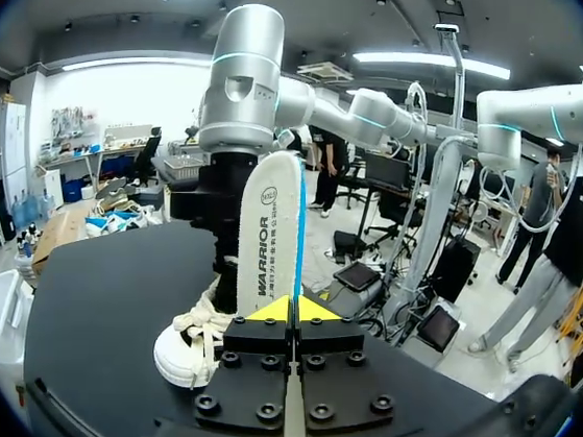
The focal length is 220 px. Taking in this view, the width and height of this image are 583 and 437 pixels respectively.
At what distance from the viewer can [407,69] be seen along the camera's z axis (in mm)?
3477

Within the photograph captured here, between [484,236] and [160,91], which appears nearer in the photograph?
[484,236]

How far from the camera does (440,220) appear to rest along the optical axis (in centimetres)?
85.0

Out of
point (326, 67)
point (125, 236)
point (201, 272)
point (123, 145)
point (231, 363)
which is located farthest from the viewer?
point (326, 67)

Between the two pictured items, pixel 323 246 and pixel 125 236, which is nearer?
pixel 125 236

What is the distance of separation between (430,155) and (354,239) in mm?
1313

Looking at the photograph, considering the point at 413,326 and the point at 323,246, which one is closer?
the point at 413,326

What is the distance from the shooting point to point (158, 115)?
11.877ft

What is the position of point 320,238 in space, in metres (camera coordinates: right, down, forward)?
(0.323, 0.219, 2.427)

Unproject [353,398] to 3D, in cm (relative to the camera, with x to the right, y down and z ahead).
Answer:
(1.8, 5.3, 4.6)

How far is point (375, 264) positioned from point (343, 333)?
1.371 m

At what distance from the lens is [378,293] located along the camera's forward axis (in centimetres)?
121.2

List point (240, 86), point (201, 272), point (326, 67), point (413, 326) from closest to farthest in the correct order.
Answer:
1. point (240, 86)
2. point (201, 272)
3. point (413, 326)
4. point (326, 67)

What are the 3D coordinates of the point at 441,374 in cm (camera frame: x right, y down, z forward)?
(27.4, 28.8, 25.5)

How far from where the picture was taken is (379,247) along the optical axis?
2.273m

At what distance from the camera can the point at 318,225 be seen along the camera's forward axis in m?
2.717

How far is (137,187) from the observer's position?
1179 millimetres

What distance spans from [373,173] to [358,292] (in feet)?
3.442

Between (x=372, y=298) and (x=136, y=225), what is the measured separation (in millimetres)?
1416

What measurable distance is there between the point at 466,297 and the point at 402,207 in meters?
1.221

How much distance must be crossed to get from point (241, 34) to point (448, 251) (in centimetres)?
148.8

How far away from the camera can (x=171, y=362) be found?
18.6cm

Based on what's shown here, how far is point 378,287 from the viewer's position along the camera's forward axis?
119.5cm
